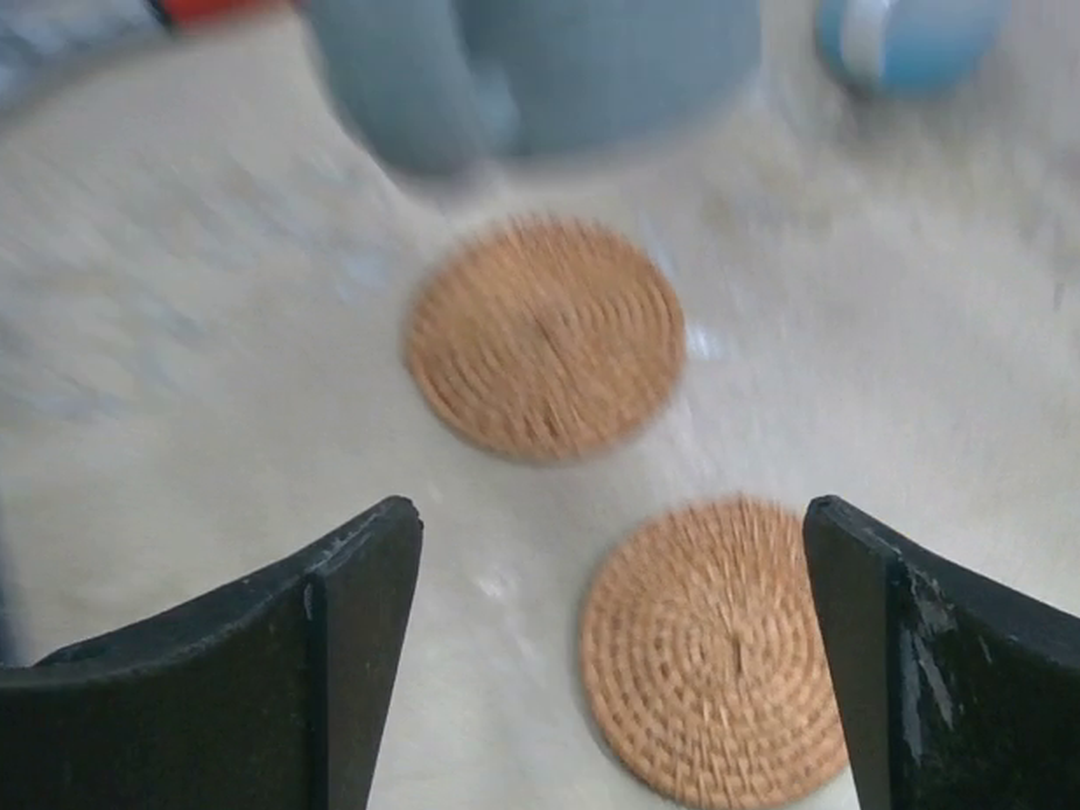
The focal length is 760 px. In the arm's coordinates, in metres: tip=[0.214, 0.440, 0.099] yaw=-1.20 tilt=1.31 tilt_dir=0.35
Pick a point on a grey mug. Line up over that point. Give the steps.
Grey mug: pixel (624, 62)
Spot straight below the gripper: (598, 611)
Error right in the image ~ 0.000 m
Error up in the image ~ 0.073 m
Image right, in the arm's axes = (cos(yaw), sin(yaw)) = (cos(-1.20), sin(-1.20)) = (0.362, -0.932)
Image up, in the arm's axes = (-sin(yaw), cos(yaw)) = (0.932, 0.362)
Move = error right * image right + error up * image up = 0.000 * (0.362, -0.932) + 0.073 * (0.932, 0.362) = (0.068, 0.026) m
Target = tip + move = (0.214, 0.440) + (0.068, 0.026) = (0.282, 0.466) m
Distance to move = sqrt(0.068**2 + 0.026**2) = 0.073 m
Lined up before the move (within 0.02 m)? 0.073 >= 0.02, so no
